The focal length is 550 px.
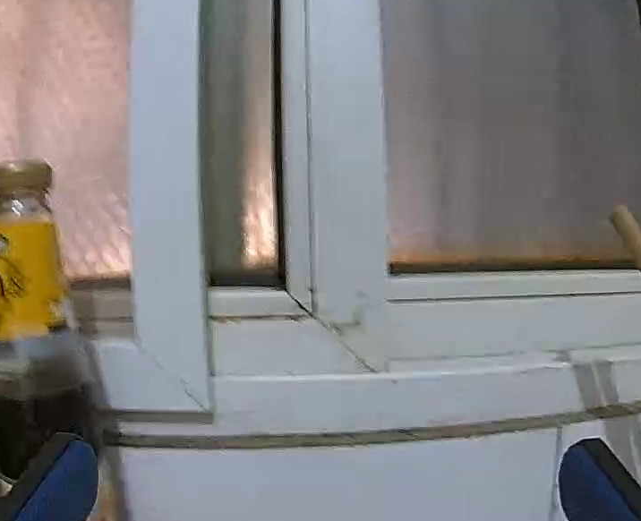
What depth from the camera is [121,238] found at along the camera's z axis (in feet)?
1.065

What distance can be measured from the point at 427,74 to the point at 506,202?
0.346 feet

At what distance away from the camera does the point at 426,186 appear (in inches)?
14.55

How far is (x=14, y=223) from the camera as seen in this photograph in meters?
0.218

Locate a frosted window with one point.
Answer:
[417,41]

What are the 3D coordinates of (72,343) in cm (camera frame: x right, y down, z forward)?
(-11.5, 3.7, 23.3)

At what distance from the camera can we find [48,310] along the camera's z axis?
223mm

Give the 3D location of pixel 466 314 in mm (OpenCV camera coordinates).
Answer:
(96, 35, 349)

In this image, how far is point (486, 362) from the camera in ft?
1.005

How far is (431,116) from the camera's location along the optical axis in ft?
1.200

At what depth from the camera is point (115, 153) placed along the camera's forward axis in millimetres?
319

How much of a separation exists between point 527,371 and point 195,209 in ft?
0.667

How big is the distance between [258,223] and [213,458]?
5.44 inches

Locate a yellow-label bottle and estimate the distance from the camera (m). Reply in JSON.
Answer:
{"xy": [23, 301], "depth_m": 0.216}

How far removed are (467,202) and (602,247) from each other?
4.51 inches

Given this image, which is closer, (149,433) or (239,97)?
(149,433)

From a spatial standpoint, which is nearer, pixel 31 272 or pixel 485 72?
pixel 31 272

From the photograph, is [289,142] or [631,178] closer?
[289,142]

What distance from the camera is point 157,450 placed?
0.276 m
